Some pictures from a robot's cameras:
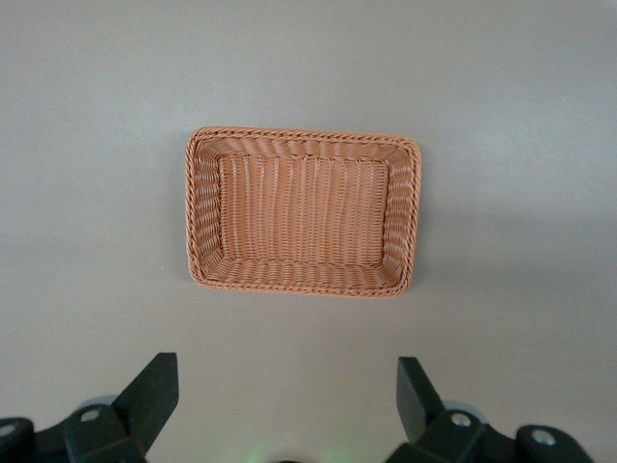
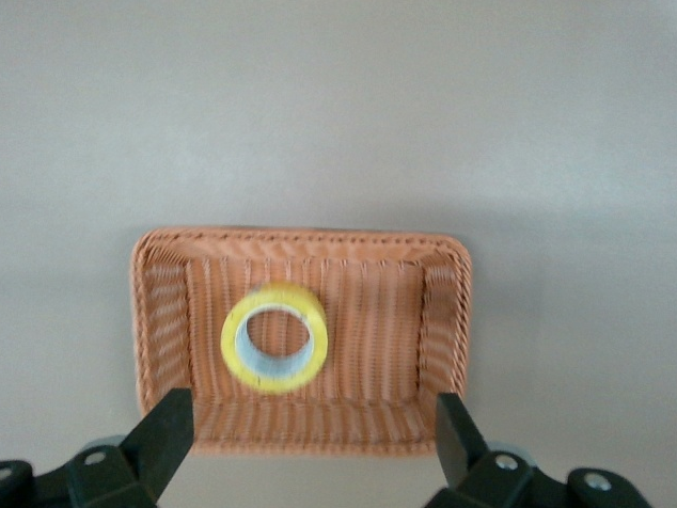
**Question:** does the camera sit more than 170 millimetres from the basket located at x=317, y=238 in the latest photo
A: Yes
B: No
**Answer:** A

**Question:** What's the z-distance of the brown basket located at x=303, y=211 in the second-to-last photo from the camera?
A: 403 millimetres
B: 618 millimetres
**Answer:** B

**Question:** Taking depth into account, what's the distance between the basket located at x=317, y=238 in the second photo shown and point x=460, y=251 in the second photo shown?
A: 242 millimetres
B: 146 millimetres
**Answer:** B

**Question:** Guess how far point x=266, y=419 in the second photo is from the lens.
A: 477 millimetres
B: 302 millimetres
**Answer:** A

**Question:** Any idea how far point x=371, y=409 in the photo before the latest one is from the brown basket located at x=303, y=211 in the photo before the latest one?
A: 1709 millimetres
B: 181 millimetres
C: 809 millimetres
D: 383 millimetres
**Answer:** D

